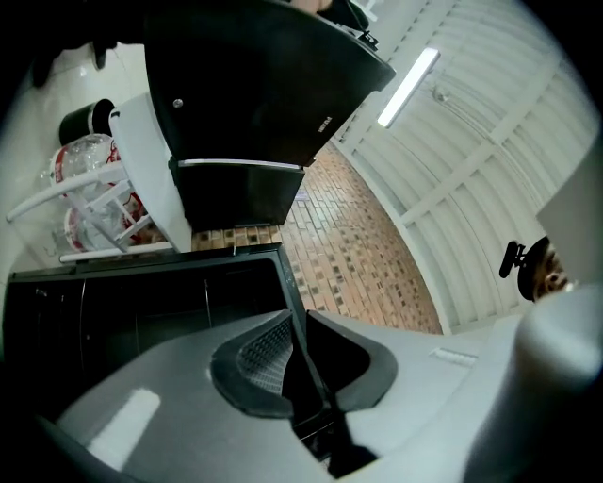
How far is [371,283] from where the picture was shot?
33.52 inches

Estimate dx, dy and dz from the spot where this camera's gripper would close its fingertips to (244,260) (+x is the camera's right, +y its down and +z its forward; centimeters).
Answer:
(-12.3, -1.4, 16.1)

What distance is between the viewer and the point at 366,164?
208.6cm

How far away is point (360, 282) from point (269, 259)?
0.715m

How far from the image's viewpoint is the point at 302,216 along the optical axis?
92.9cm

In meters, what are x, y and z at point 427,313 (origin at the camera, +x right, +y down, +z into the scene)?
(1.082, 0.627, 0.909)

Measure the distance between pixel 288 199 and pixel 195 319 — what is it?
613 millimetres

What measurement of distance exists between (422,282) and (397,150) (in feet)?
5.769

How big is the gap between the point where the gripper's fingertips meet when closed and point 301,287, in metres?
0.599

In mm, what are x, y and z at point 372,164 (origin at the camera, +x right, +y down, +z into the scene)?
(1142, -1236, 1994)

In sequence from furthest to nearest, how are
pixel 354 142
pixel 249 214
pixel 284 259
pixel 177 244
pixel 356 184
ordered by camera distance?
1. pixel 354 142
2. pixel 356 184
3. pixel 249 214
4. pixel 177 244
5. pixel 284 259

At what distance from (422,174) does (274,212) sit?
1903 millimetres

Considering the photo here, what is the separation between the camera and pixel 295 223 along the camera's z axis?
2.881ft

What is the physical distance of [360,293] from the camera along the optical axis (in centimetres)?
78.2

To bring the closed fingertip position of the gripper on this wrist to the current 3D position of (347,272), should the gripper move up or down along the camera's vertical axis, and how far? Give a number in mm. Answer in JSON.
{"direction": "down", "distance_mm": 135}

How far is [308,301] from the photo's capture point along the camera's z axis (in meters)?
0.657

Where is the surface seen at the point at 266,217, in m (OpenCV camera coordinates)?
(-0.182, -0.121, 0.706)

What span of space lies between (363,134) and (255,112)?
2.586 metres

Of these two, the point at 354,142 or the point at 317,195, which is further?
the point at 354,142

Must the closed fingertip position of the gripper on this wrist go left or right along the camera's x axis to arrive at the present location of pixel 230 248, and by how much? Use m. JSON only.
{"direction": "left", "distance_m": 0.154}

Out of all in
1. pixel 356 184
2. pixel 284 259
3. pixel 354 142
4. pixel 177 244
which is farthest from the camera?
pixel 354 142

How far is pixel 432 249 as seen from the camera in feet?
4.449

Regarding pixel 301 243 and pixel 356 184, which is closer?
pixel 301 243

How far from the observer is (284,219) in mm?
764

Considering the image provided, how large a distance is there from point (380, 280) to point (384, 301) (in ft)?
0.473

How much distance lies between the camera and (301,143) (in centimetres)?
37.7

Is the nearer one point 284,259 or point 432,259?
point 284,259
